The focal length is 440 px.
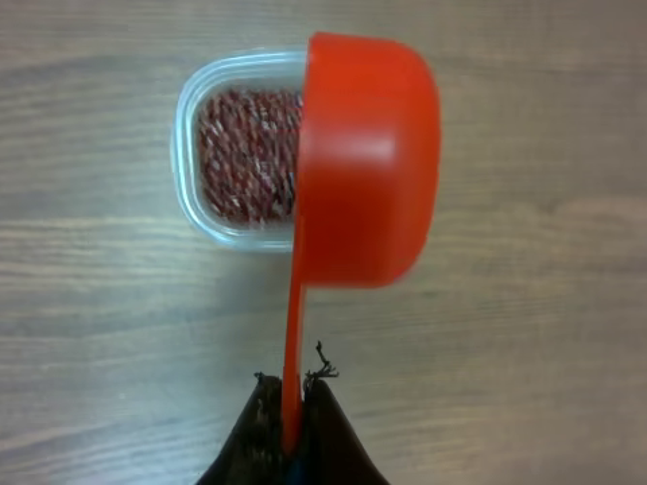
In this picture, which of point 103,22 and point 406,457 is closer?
point 103,22

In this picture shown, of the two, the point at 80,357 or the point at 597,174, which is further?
the point at 597,174

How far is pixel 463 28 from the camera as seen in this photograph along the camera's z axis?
348mm

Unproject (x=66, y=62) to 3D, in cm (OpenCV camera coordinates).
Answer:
(-18.4, -12.9, 30.2)

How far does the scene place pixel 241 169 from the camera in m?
0.292

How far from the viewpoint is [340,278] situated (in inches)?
3.92

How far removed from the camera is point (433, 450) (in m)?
0.386

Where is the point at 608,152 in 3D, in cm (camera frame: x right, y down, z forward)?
(24.3, -7.7, 38.1)

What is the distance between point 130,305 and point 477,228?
0.286 metres

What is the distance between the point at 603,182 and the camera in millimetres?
384

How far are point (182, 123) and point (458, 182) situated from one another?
22.3 cm

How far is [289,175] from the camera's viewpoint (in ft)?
0.986

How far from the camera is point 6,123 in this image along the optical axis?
300 millimetres

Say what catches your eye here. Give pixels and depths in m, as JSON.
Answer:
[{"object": "red scoop", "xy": [368, 162], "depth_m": 0.091}]

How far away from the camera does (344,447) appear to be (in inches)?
2.48

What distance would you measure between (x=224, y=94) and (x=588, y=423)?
42.3 centimetres

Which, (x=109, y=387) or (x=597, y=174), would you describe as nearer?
(x=109, y=387)
